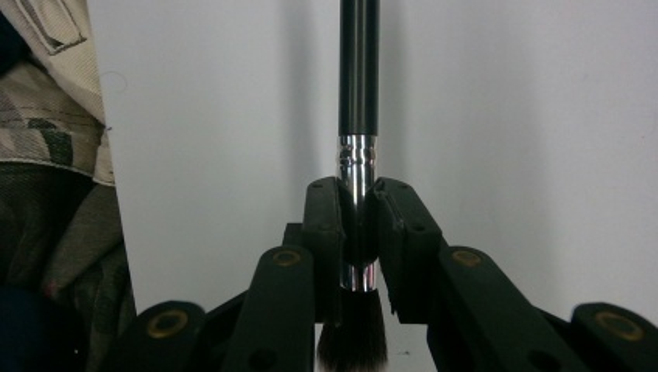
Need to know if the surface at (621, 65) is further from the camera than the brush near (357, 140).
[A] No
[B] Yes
B
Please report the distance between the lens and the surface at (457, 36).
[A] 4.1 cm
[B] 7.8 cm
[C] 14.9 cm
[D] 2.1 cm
C
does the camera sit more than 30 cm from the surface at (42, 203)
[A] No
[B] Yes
A
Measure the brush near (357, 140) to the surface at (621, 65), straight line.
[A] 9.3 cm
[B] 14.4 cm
B
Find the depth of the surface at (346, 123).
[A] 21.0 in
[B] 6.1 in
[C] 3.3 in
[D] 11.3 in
C
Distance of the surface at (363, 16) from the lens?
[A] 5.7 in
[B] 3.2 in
B
